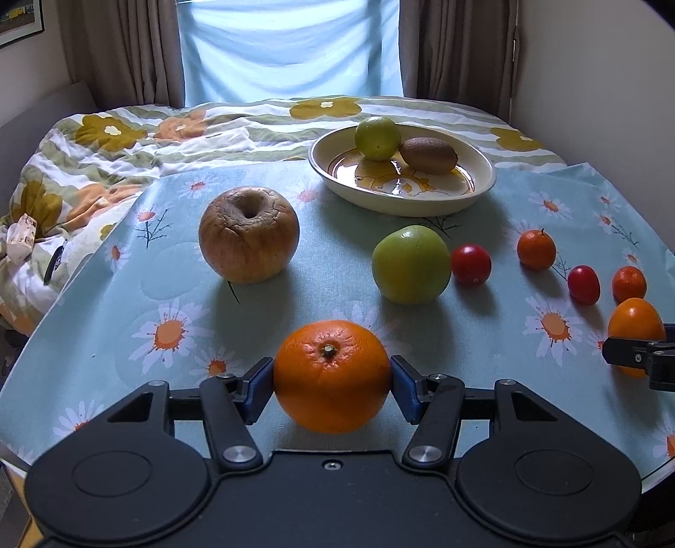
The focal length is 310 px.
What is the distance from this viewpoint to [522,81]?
1016mm

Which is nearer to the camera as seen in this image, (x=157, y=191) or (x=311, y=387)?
(x=311, y=387)

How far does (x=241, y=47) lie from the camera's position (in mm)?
1182

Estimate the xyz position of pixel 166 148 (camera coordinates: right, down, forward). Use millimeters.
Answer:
(-591, -513, 924)

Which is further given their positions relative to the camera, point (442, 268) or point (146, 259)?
point (146, 259)

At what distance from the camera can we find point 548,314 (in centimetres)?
20.5

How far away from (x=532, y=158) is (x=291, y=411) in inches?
39.41

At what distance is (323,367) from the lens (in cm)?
12.6

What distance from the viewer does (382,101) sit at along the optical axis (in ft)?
3.494

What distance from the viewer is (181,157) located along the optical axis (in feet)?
2.820

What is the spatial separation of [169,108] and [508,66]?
65.85 inches

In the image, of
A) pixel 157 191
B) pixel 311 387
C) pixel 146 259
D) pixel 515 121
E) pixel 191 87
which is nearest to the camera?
pixel 311 387

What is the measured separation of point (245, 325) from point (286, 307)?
3.2 cm

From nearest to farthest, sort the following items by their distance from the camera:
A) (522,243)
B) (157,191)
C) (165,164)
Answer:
(522,243), (157,191), (165,164)

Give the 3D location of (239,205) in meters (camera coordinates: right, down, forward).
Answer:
(-0.064, -0.060, 0.205)

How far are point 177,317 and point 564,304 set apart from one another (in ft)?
1.021

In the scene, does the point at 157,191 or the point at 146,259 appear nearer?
the point at 146,259

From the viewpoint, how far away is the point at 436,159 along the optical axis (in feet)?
1.026

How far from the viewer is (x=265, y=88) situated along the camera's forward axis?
1356 millimetres

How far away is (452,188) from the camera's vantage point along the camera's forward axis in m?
0.310

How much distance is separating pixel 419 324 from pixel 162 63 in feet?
5.655

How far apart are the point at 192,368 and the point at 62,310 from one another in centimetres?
12.7

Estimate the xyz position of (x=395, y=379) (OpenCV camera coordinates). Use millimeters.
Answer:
(27, 37, 128)
